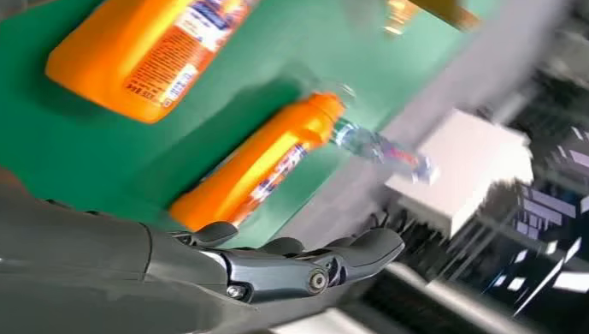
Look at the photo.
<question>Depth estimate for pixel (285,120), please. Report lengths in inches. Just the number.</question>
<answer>19.4</answer>
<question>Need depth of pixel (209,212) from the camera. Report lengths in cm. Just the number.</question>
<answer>46.7</answer>
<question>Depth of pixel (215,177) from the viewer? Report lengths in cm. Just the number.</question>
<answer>47.5</answer>
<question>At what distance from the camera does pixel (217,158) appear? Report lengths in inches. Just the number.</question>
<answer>18.8</answer>
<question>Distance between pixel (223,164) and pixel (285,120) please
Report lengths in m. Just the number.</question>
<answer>0.100</answer>
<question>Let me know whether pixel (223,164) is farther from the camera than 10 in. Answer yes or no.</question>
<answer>Yes</answer>
